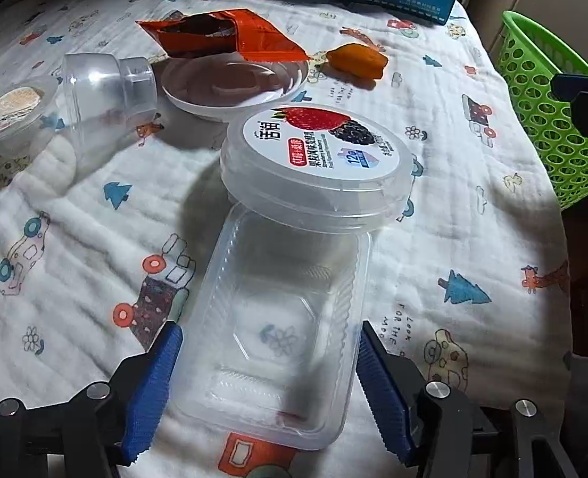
[request] how far is the round yogurt tub @ (316, 161) from the bench @ (26, 201) in real life
I need it in millimeters.
[reply] 168mm
[request] What's the distance from my viewpoint to the small orange wrapper @ (358, 60) in millimeters?
[reply] 211mm
[request] In this picture, how far from the camera is point (502, 229) in millimeters?
[reply] 169mm
